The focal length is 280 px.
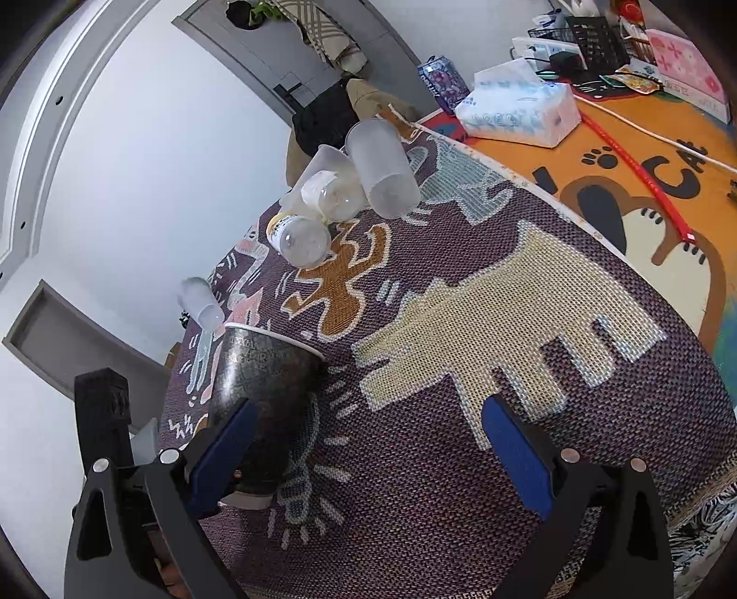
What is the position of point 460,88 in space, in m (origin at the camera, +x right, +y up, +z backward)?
(0.155, 0.383, -0.344)

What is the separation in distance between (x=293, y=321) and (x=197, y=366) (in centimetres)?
30.2

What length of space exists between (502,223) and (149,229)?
228.4 centimetres

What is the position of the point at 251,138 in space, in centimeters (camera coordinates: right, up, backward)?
(-72.7, 109.2, -139.5)

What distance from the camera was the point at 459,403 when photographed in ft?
0.507

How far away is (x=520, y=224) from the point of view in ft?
0.615

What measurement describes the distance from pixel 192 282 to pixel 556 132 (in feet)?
2.254

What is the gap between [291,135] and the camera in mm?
936

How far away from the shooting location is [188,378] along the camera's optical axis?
45.8cm

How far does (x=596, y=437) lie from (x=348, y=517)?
0.511 feet

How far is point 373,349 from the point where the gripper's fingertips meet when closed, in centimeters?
9.2

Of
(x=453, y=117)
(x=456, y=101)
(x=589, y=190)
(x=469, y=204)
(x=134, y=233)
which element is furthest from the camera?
(x=134, y=233)

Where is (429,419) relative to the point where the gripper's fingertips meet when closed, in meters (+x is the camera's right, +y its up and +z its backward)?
(0.036, -0.027, -0.033)

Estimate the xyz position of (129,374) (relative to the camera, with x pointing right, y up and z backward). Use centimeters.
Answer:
(-228.0, -56.2, -194.0)

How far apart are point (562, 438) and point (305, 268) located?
330 mm

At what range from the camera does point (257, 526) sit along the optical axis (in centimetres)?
18.8

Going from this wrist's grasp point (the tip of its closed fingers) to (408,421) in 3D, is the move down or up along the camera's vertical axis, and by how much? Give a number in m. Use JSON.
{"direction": "down", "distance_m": 0.031}

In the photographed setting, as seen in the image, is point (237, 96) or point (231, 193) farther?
point (231, 193)

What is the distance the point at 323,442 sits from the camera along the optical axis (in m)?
0.201

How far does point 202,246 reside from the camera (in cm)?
179.9

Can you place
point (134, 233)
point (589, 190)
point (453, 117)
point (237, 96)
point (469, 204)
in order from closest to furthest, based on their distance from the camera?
point (589, 190), point (469, 204), point (453, 117), point (237, 96), point (134, 233)

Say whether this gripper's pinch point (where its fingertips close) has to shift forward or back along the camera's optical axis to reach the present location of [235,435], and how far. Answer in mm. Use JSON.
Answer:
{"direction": "back", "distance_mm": 36}

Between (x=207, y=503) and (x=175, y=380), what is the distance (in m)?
0.536

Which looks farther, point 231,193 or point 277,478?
point 231,193

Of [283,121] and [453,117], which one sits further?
[283,121]

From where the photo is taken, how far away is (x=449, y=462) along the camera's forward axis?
0.457 ft

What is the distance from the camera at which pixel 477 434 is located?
0.139 metres
